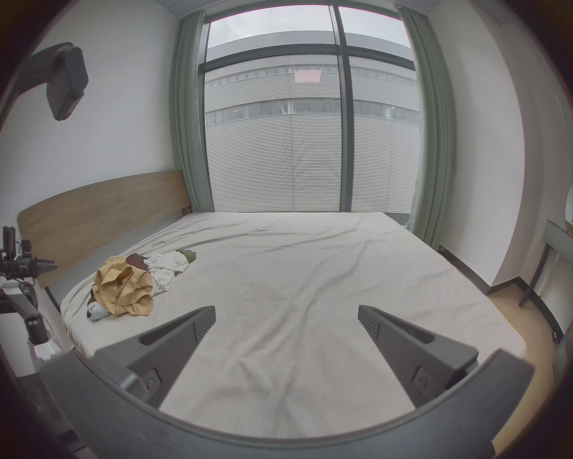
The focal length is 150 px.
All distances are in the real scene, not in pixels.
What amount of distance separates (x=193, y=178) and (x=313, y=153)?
120.4 cm

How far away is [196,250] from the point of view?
76.7 cm

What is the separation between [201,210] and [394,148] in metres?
2.004

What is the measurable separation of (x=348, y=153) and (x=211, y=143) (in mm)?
1350

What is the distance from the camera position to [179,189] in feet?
4.361

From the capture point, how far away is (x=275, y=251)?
29.68 inches

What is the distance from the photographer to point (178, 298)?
46.0 centimetres

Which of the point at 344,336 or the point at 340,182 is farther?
the point at 340,182

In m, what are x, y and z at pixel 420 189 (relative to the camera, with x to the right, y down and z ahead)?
(1.238, -0.369, 1.110)

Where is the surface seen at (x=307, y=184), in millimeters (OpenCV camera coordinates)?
(211, -437, 1452)

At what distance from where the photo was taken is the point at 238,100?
120.6 centimetres

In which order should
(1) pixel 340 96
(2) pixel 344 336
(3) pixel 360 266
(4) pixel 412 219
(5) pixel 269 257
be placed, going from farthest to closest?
(4) pixel 412 219, (1) pixel 340 96, (5) pixel 269 257, (3) pixel 360 266, (2) pixel 344 336

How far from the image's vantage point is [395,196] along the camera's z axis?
50.17 inches

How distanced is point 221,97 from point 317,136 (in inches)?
42.18

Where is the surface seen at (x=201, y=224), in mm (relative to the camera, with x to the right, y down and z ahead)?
(-682, -46, 1155)

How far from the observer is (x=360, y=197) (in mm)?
1344

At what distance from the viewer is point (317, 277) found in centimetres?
55.7

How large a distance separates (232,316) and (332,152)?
1475 mm

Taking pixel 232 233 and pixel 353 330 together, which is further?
pixel 232 233

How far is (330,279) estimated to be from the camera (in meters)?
0.542

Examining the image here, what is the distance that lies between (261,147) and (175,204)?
999 millimetres

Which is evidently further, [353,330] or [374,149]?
[374,149]

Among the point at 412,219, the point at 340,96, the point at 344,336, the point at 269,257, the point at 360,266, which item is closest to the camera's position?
the point at 344,336
